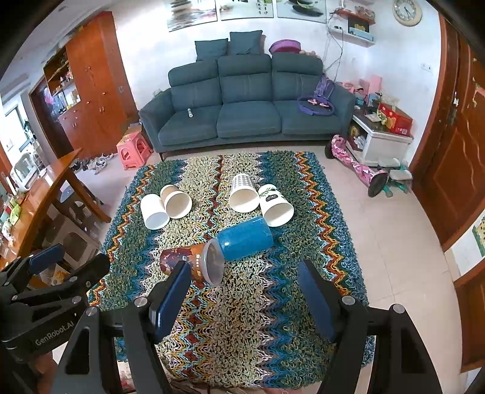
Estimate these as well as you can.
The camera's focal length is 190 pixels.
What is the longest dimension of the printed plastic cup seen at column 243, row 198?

Best guess, 9.6 centimeters.

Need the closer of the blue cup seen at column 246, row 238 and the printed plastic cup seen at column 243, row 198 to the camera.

The blue cup is closer.

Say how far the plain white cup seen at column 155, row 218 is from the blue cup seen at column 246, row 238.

Looks like 23.4 centimeters.

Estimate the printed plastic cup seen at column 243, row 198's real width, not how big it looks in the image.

6.0 centimeters

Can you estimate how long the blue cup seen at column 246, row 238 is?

My estimate is 9.8 centimeters.

